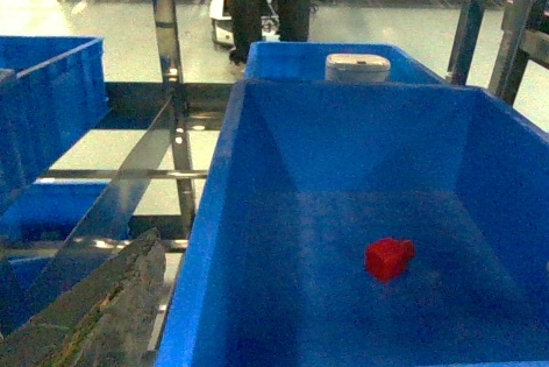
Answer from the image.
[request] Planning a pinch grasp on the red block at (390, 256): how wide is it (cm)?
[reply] 5.9 centimetres.
